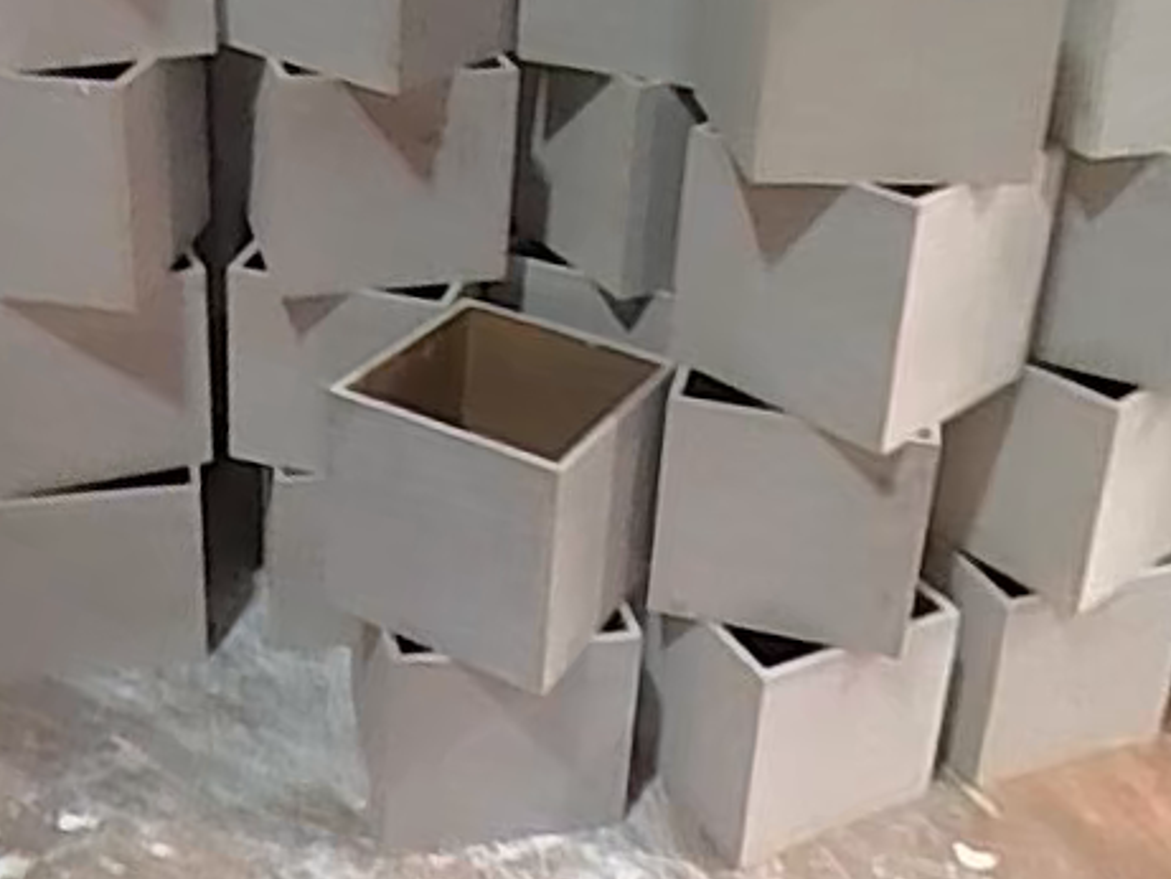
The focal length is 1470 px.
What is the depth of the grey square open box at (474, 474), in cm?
64.8
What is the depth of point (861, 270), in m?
0.572
